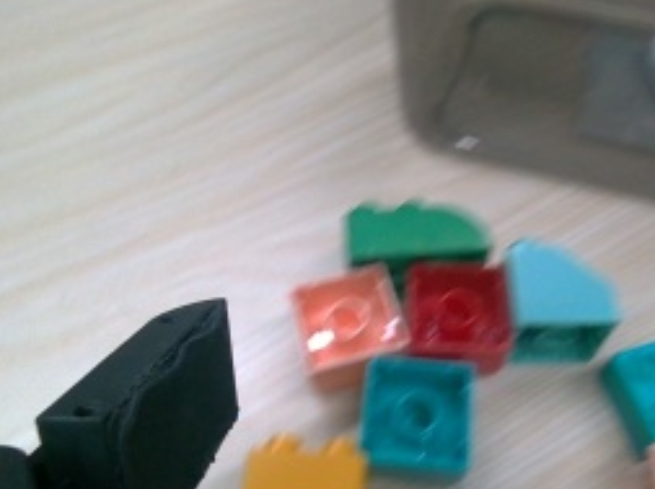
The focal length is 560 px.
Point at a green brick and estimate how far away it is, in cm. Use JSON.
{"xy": [415, 236], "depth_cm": 18.6}
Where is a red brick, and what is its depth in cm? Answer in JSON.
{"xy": [459, 314], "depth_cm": 18.6}
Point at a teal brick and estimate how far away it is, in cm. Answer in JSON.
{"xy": [418, 415], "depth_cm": 16.9}
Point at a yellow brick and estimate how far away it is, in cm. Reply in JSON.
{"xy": [306, 485], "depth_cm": 15.0}
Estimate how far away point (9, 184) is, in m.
0.237
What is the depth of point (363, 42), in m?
0.286
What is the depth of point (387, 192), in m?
0.236
